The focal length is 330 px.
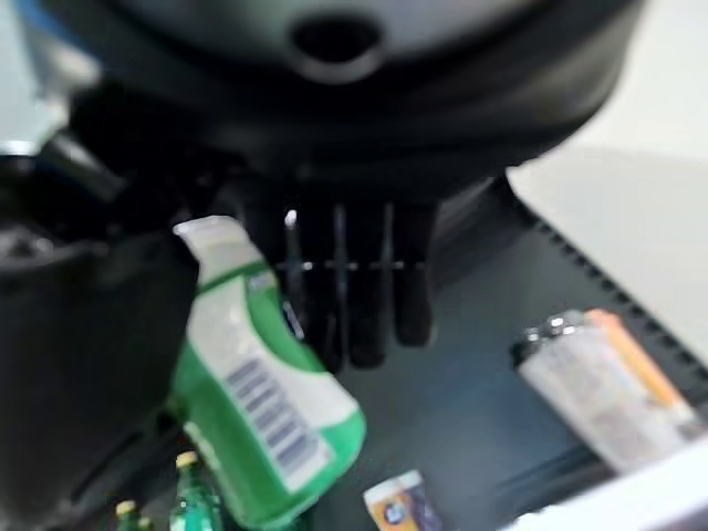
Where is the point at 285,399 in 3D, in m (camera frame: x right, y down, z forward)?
(-0.017, 0.031, 0.085)

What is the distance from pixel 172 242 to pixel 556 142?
7.6 centimetres

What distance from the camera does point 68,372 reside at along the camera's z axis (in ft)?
0.198

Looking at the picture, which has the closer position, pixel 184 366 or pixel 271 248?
pixel 184 366

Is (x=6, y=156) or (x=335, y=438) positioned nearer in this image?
(x=6, y=156)

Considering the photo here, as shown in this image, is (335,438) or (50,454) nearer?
(50,454)

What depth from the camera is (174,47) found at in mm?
44

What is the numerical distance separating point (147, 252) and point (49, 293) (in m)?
0.016

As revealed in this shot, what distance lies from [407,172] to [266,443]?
0.239ft

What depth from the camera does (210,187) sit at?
0.246 feet

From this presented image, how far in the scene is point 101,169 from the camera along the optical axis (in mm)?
64

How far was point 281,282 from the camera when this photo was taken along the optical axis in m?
0.122

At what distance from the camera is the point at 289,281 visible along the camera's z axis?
0.390 ft

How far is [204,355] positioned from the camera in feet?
0.268

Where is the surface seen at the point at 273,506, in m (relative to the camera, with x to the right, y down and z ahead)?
(-0.019, 0.054, 0.079)

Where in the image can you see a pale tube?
(607, 385)

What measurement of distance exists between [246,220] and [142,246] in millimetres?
48

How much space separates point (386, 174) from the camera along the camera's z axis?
71 mm
